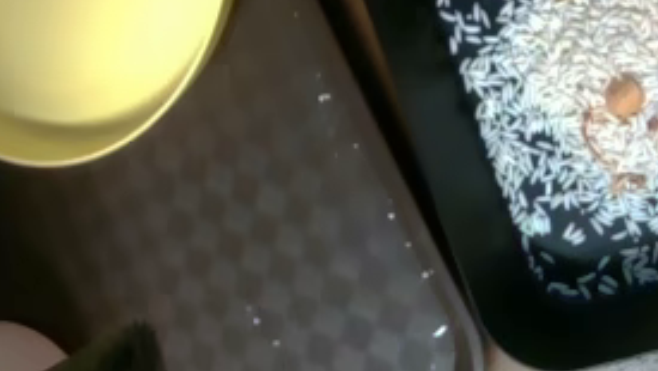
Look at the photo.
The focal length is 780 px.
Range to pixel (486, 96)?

27.3 centimeters.

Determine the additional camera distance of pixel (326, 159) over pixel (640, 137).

by 5.9 centimeters

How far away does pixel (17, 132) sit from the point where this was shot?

36.2 centimeters from the camera.

